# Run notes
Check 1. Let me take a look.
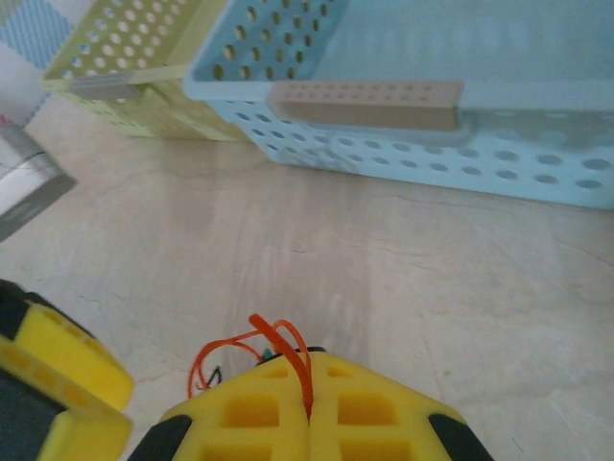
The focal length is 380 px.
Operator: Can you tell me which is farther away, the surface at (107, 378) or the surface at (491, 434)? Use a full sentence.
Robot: In terms of distance to the camera, between the surface at (107, 378) and the surface at (491, 434) the larger belongs to the surface at (107, 378).
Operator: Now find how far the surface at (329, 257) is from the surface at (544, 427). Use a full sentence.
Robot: Measured in 3D, the distance from the surface at (544, 427) to the surface at (329, 257) is 12 centimetres.
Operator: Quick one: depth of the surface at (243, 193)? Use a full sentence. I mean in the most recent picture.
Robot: Measured from the camera, the surface at (243, 193) is 27 centimetres away.
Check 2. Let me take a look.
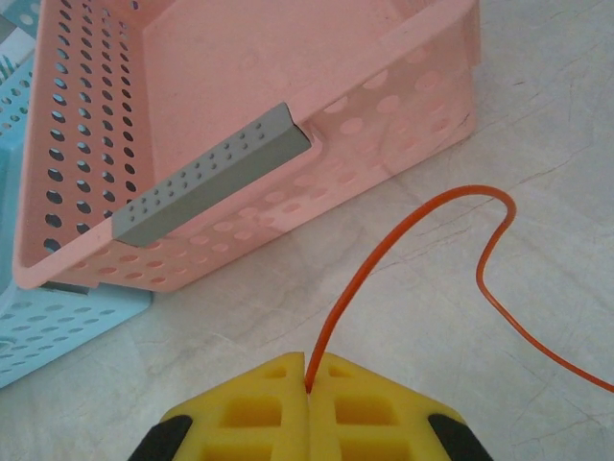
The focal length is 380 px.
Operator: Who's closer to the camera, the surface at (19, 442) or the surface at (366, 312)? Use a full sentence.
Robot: Of the surface at (19, 442) and the surface at (366, 312), the camera is closer to the surface at (366, 312).
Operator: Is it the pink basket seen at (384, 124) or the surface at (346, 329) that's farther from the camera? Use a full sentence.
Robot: For the pink basket seen at (384, 124) versus the surface at (346, 329), the deeper object is the surface at (346, 329).
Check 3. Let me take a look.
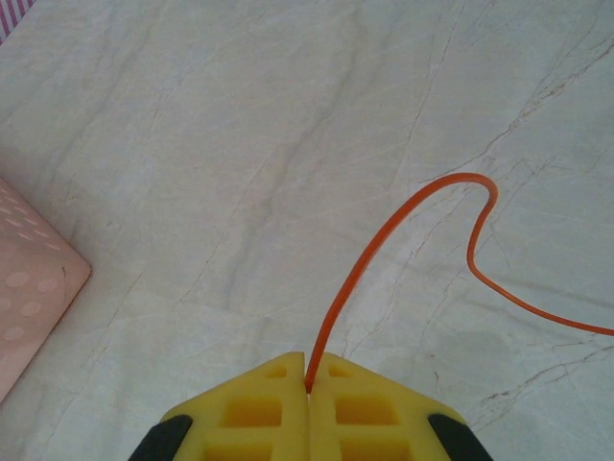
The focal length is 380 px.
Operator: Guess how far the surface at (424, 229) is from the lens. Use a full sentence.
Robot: The camera sees the surface at (424, 229) at a depth of 16 centimetres.
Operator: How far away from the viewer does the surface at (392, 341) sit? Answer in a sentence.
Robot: The camera's distance to the surface at (392, 341) comes out to 15 centimetres.
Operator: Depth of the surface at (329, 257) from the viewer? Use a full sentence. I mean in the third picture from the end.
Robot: The distance between the lens and the surface at (329, 257) is 21 centimetres.
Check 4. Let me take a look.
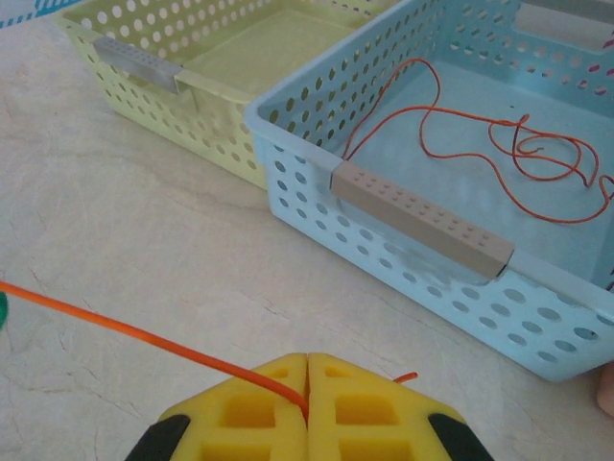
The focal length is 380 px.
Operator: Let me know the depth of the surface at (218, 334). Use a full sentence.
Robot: In this image, the depth of the surface at (218, 334) is roughly 21 centimetres.
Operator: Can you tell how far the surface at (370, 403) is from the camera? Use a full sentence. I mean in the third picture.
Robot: The camera is separated from the surface at (370, 403) by 7 centimetres.
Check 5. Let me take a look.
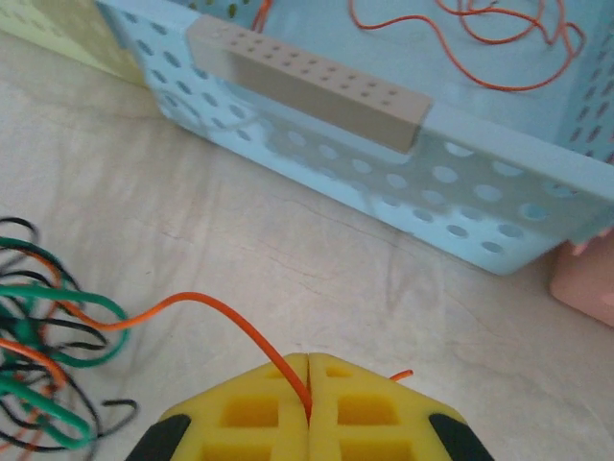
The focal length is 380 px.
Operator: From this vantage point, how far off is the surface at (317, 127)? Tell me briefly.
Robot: The surface at (317, 127) is at a depth of 14 centimetres.
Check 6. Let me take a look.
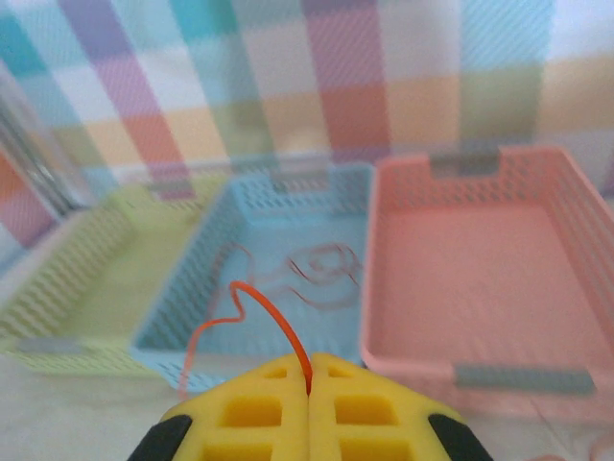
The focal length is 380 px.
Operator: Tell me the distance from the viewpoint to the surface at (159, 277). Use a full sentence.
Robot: The surface at (159, 277) has a depth from the camera of 53 centimetres.
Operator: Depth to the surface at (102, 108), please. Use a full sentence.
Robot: The estimated depth of the surface at (102, 108) from the camera is 62 centimetres.
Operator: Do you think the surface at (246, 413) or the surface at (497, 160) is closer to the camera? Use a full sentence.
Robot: Of the two, the surface at (246, 413) and the surface at (497, 160), the one nearest the camera is the surface at (246, 413).
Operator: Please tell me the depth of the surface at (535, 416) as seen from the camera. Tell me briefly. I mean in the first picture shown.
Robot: The surface at (535, 416) is at a depth of 14 centimetres.
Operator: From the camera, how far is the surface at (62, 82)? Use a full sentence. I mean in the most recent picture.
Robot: The distance between the lens and the surface at (62, 82) is 61 centimetres.
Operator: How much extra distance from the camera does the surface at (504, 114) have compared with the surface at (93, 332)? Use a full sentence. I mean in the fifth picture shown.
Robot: Seen from the camera, the surface at (504, 114) lies further off than the surface at (93, 332) by about 5 centimetres.
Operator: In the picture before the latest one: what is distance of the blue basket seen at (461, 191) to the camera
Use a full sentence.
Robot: Seen from the camera, the blue basket seen at (461, 191) lies at a depth of 12 centimetres.
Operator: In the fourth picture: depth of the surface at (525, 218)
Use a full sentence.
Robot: The surface at (525, 218) appears at a camera distance of 26 centimetres.
